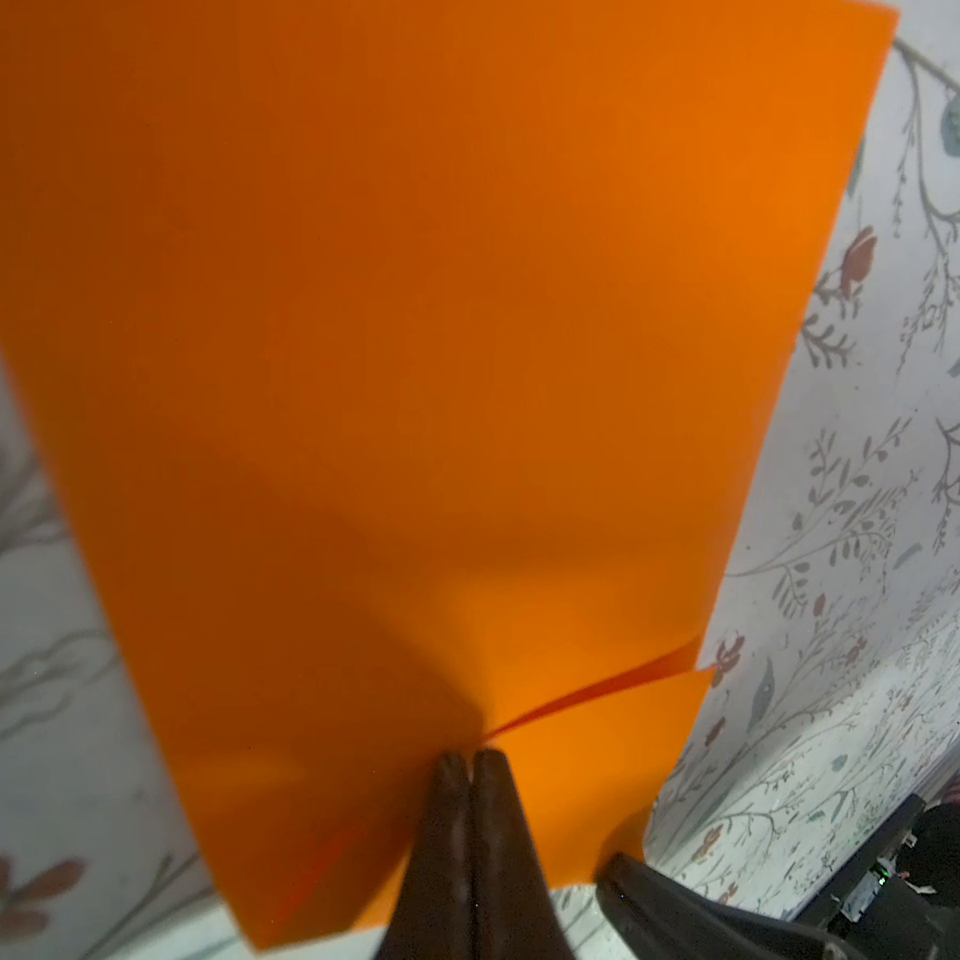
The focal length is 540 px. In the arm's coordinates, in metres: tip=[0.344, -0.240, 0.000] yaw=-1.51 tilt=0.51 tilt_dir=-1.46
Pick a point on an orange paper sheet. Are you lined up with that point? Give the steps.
Orange paper sheet: pixel (395, 268)
Where the gripper would land: (459, 766)
Gap right in the picture ≈ -0.008 m
Gap up in the picture ≈ 0.080 m
Picture right, in the arm's axes = (cos(yaw), sin(yaw)) = (cos(-1.51), sin(-1.51)) = (0.061, -0.998)
Picture up, in the arm's axes = (-sin(yaw), cos(yaw)) = (0.998, 0.061)
Move = gap right × picture right + gap up × picture up = -0.008 × (0.061, -0.998) + 0.080 × (0.998, 0.061) = (0.079, 0.013) m
Target = tip + move = (0.344, -0.240) + (0.079, 0.013) = (0.423, -0.227) m
Length of the move = √(0.079² + 0.013²) = 0.080 m
Lined up (within 0.02 m)? 0.080 ≥ 0.02, so no
